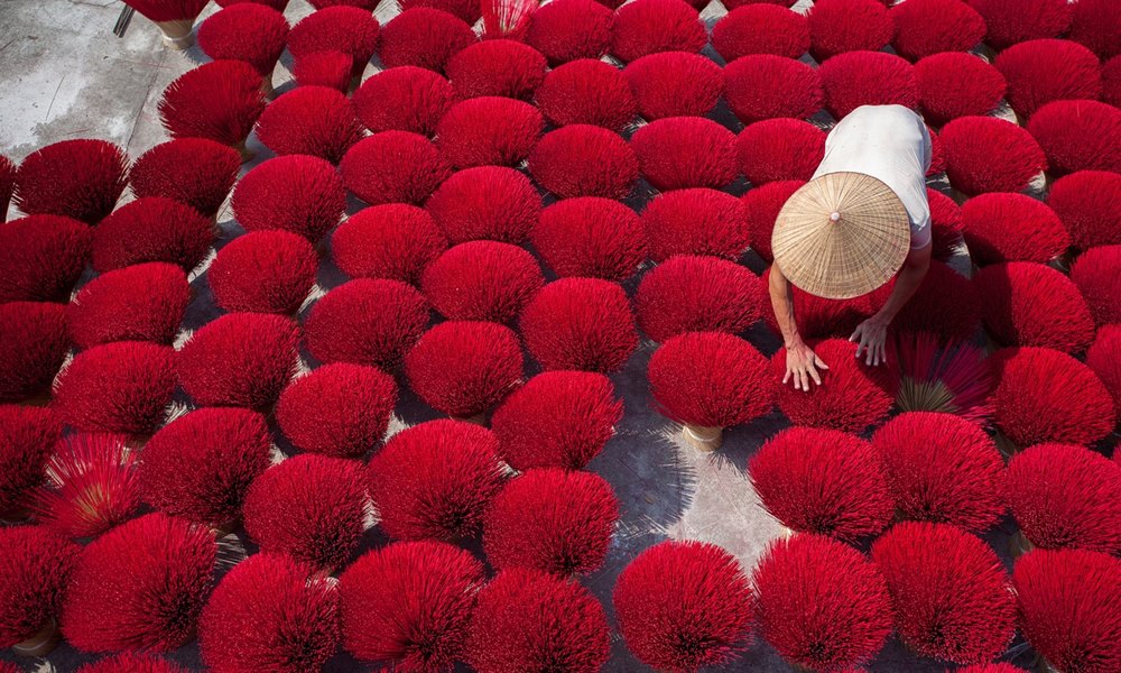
- camera depth of the person bending over at <854, 229>: 2.80 m.
- camera depth of the white shirt at <886, 157>: 3.09 m.
- camera depth of the woven bamboo hat at <841, 236>: 2.80 m.
